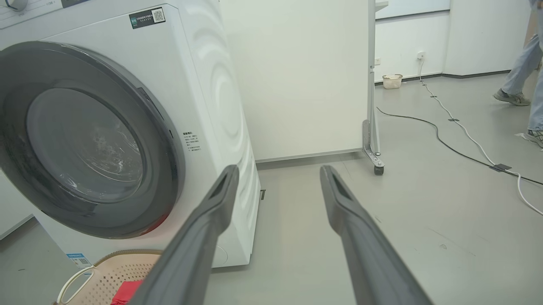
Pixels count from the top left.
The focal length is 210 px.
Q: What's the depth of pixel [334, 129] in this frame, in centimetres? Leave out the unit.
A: 104.8
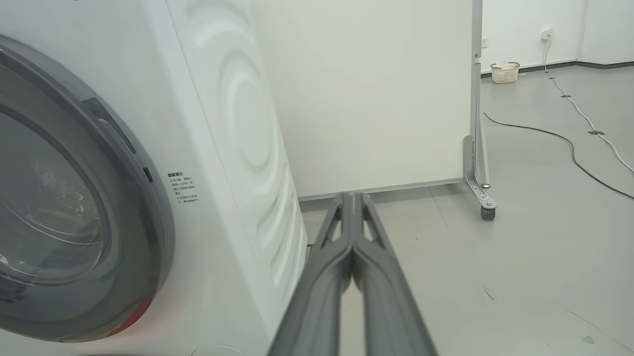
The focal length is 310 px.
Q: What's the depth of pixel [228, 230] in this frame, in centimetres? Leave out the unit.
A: 44.1
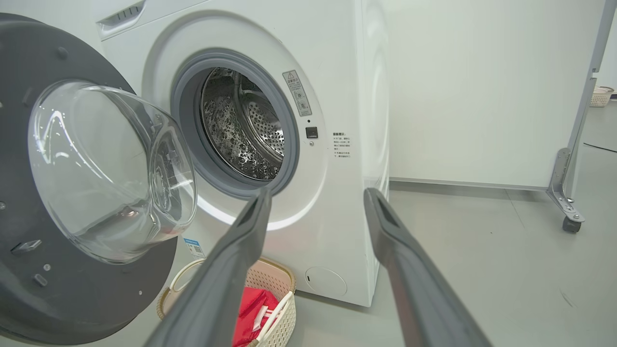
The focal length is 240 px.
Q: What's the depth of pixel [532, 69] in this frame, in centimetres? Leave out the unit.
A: 67.9
